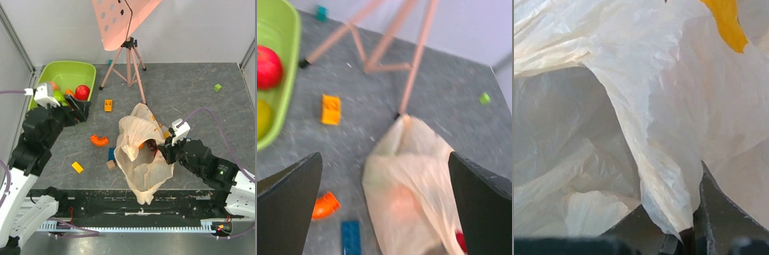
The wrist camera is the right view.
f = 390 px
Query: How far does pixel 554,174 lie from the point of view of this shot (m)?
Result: 0.274
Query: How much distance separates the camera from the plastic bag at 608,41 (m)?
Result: 0.117
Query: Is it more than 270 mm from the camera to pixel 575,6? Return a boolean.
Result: False
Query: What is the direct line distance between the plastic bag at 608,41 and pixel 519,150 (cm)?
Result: 16.6
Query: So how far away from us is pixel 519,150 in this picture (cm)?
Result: 26.2
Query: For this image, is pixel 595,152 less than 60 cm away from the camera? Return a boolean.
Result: True
